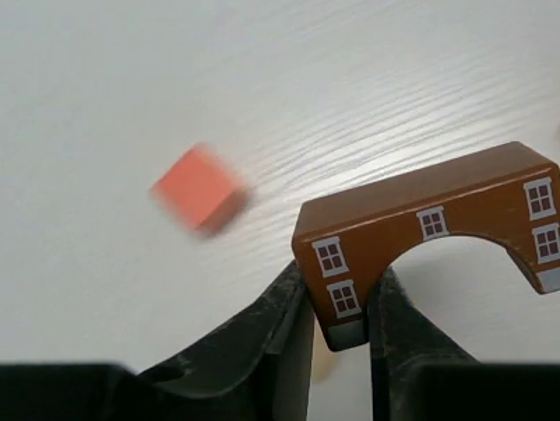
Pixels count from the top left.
Which side of the brown arch block seen at [502, 195], right or left in the camera view, faces away from the orange cube seen at [200, 190]?
a) right b) left

a

If you number the objects in this photo along a horizontal line so that the brown arch block seen at [502, 195] gets a larger number than the orange cube seen at [200, 190], do you start counting from the left or right?
a) right b) left

b

